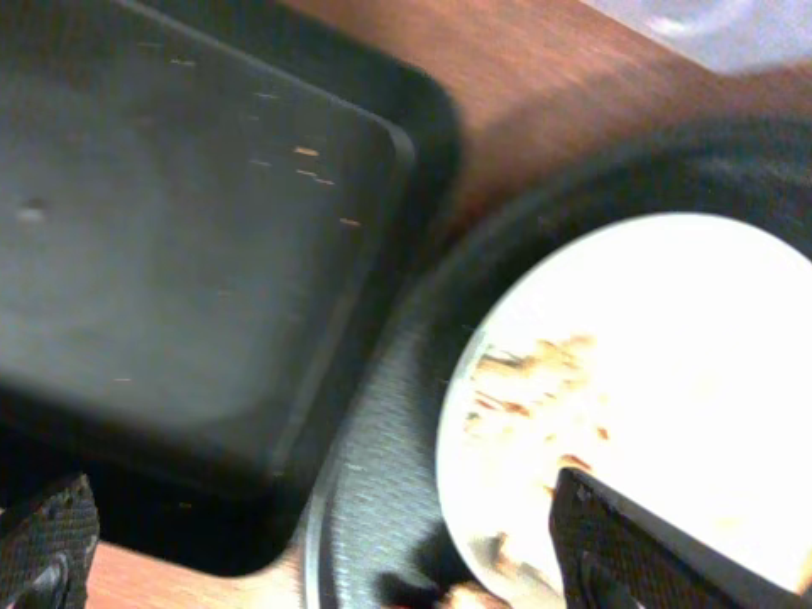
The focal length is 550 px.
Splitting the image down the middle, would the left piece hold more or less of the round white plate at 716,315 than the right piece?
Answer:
less
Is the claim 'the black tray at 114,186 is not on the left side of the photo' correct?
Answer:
no
